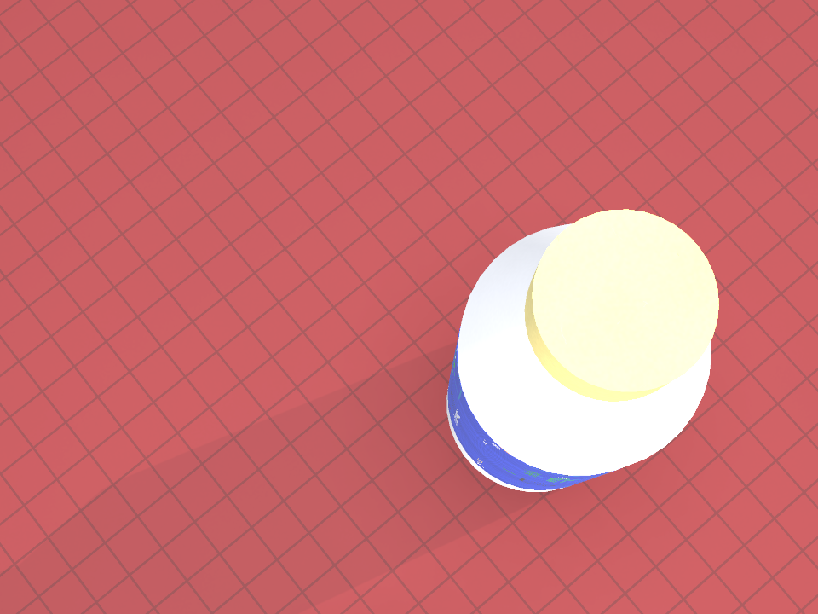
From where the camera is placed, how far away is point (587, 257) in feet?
0.603

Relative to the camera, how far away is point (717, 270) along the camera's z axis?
1.087 ft

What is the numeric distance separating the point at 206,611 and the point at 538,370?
15.5 cm

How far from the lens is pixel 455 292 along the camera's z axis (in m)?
0.331

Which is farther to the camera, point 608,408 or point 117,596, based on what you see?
point 117,596

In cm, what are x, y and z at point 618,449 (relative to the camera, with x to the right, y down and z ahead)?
(3.9, 2.7, 21.4)

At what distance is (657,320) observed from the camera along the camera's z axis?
18.2cm

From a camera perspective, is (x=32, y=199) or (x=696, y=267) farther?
(x=32, y=199)

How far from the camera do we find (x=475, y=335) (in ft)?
0.719

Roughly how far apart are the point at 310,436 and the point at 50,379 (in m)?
0.077

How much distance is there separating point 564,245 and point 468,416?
74mm

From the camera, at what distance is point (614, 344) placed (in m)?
0.181

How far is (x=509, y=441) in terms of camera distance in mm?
221

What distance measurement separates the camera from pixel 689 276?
0.183 meters

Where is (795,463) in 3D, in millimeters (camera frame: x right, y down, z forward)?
(109, 44, 320)

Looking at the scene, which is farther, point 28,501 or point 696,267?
point 28,501

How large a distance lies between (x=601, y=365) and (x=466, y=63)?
18.5 cm

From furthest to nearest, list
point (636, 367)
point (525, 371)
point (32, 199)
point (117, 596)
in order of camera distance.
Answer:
point (32, 199) → point (117, 596) → point (525, 371) → point (636, 367)

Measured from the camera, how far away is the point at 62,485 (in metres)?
0.320

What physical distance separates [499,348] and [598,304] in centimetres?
3.2

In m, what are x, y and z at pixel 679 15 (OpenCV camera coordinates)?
(0.083, -0.089, 0.347)

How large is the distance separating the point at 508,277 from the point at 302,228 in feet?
0.431

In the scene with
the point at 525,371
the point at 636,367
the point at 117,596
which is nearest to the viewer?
the point at 636,367
